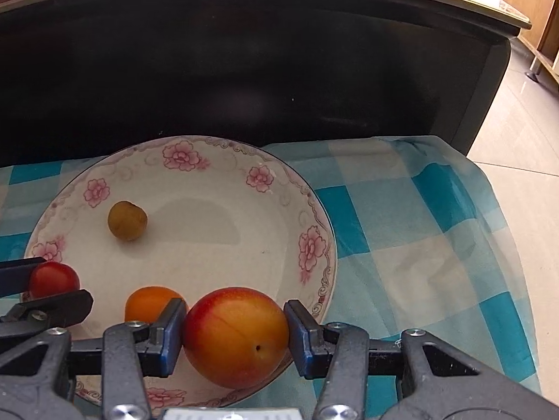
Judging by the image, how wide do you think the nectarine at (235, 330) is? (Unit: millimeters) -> Something like 36 millimeters.
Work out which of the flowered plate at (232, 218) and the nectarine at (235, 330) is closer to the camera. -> The nectarine is closer.
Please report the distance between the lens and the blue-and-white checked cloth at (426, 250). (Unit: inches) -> 8.2 inches, roughly.
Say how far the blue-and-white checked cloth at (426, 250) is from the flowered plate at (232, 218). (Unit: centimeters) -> Looks like 12.7 centimeters.
